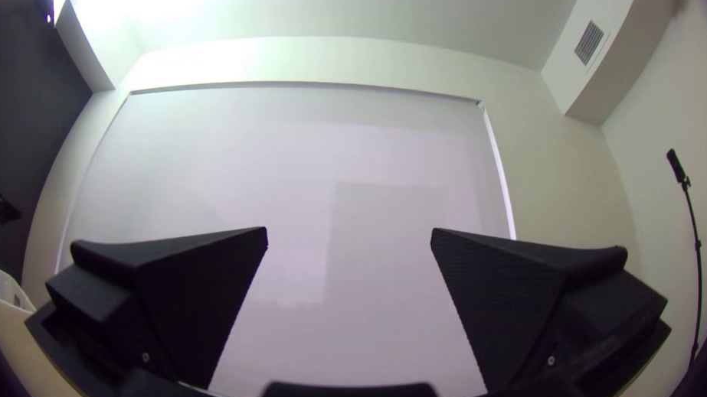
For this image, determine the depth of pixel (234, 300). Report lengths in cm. 7.9 centimetres
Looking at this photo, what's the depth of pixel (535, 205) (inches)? 32.2 inches
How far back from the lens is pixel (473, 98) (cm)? 101.7 centimetres
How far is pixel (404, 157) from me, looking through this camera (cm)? 88.8 centimetres
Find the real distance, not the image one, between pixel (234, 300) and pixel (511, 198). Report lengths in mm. 964 millimetres
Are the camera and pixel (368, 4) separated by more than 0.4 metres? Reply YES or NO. YES
